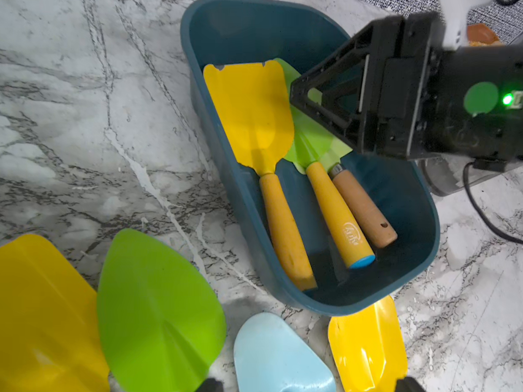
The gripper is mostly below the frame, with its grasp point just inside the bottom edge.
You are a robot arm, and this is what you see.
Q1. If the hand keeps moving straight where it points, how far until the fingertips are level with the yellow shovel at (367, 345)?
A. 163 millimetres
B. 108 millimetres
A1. B

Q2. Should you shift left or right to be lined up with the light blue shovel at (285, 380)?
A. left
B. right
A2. A

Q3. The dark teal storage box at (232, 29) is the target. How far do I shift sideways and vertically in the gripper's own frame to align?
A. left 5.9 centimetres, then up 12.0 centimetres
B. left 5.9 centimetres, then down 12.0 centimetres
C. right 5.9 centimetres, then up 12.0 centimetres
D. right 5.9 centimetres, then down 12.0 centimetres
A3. A

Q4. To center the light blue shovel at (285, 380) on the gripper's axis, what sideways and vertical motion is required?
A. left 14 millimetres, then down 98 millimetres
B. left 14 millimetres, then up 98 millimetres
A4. A

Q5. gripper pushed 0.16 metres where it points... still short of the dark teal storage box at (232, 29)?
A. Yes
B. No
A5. A

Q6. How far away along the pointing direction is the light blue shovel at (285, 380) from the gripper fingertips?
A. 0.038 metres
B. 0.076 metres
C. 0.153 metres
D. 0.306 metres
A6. B

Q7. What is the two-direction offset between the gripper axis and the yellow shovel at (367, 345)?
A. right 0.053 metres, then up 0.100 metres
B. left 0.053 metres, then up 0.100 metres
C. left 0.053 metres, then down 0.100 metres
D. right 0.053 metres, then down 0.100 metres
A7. D

